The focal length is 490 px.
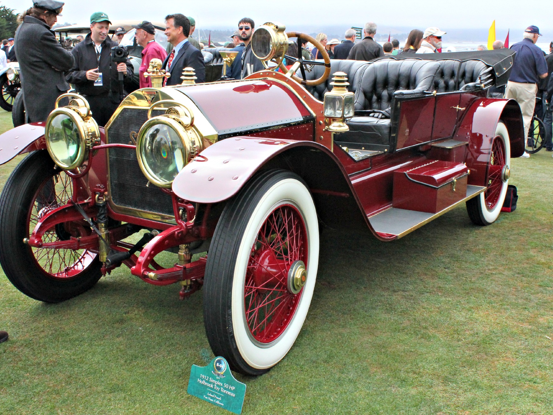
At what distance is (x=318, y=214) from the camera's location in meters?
2.82

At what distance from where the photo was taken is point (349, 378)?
213 cm

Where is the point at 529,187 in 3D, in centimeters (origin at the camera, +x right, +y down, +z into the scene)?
(288, -23, 562)

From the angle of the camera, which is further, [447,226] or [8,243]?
[447,226]

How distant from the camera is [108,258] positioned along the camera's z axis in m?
2.38

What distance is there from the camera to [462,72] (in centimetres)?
440

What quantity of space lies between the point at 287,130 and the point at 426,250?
5.34 feet

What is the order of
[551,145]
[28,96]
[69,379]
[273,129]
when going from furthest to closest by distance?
[551,145] → [28,96] → [273,129] → [69,379]

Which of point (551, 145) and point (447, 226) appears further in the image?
point (551, 145)

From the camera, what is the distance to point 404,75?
4.26 m

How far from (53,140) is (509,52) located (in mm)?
4341

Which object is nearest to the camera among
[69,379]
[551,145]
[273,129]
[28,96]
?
[69,379]

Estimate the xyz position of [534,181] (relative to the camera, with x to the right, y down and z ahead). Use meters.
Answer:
(3.07, -0.31, 5.88)

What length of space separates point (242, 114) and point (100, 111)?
3.12 metres

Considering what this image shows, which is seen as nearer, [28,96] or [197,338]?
[197,338]

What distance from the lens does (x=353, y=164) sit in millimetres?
3041

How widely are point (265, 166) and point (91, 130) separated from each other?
89 cm

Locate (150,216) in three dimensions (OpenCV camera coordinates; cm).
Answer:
(-63, 4, 246)

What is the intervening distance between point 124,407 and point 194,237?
77cm

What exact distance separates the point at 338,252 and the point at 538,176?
387 centimetres

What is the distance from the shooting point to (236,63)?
557cm

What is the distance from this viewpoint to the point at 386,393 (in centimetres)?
204

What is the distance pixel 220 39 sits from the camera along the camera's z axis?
58.3 meters
